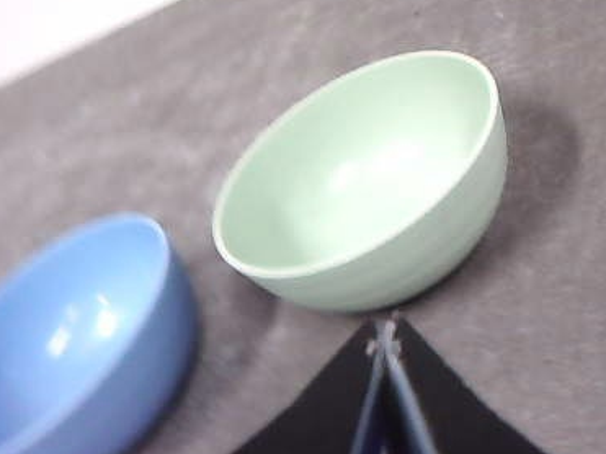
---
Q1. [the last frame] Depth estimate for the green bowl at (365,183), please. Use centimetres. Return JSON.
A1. {"value_cm": 37.6}

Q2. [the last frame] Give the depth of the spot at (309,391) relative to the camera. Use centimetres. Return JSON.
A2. {"value_cm": 10.2}

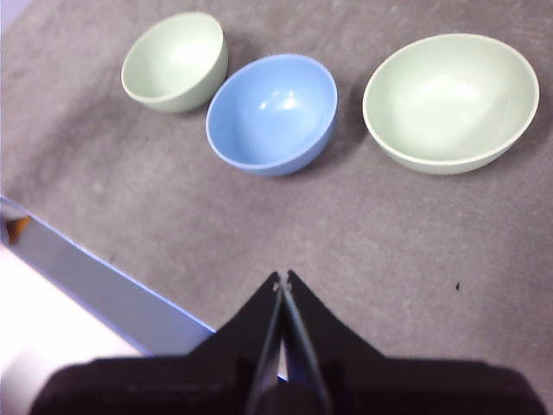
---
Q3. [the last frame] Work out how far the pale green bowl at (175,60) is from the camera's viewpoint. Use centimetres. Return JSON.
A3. {"value_cm": 51.8}

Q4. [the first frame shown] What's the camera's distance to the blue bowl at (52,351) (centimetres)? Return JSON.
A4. {"value_cm": 40.9}

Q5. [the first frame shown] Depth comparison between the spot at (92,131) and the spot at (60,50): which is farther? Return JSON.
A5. {"value": "spot at (60,50)"}

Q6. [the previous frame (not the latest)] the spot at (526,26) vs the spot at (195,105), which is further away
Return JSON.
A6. {"value": "spot at (195,105)"}

